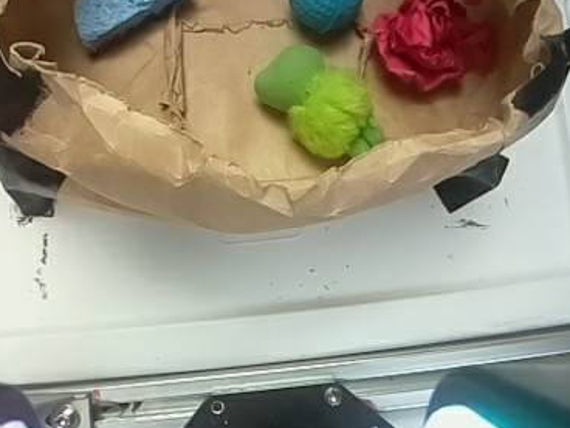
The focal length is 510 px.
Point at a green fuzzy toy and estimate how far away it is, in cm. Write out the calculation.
Pixel: (327, 104)
Edges: (293, 132), (353, 76)
Apparent span = sqrt((353 - 293)^2 + (132 - 76)^2) = 82 px
Physical span: about 4.1 cm
Distance from the camera = focal length * physical span / apparent span = 510 * 4.1 / 82 = 25.5 cm
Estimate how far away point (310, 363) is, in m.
0.274
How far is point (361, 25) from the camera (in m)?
0.283
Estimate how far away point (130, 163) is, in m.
0.164
